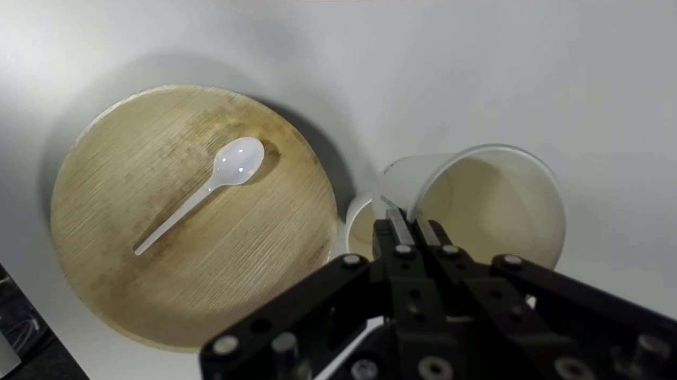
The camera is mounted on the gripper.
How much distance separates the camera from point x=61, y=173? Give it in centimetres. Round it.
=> ~31 cm
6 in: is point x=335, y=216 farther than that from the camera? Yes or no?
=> Yes
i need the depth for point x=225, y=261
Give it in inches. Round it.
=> ~14 in
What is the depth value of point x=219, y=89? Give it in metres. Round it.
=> ~0.31 m
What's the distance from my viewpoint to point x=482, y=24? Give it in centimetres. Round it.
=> ~36 cm
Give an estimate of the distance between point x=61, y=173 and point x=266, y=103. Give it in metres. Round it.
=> ~0.19 m
